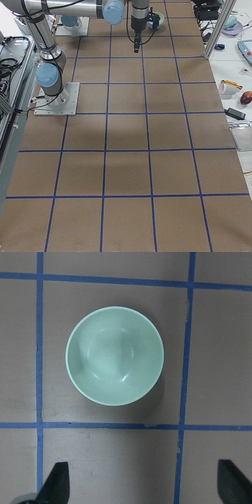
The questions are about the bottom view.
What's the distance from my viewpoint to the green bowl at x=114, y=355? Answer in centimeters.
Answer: 39.4 cm
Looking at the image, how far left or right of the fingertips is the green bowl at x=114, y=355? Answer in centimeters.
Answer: left: 2.7 cm
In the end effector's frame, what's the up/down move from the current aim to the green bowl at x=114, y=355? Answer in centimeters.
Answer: up: 6.8 cm
